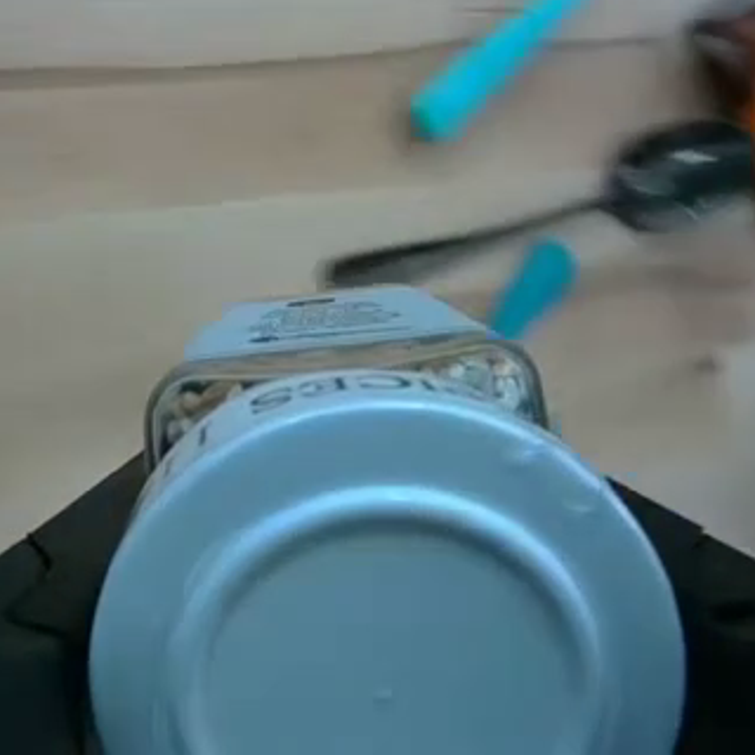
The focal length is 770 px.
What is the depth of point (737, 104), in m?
0.338
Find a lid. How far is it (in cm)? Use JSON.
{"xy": [388, 593], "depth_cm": 5.9}
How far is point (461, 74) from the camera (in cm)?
29.1
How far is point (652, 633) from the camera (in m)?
0.063
